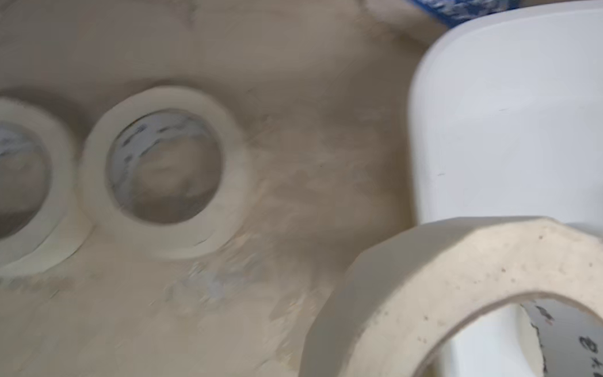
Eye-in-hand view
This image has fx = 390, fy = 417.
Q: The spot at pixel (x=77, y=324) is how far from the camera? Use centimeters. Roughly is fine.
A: 30 cm
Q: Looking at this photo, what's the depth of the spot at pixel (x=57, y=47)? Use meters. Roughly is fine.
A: 0.37 m
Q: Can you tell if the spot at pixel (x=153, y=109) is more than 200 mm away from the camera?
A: yes
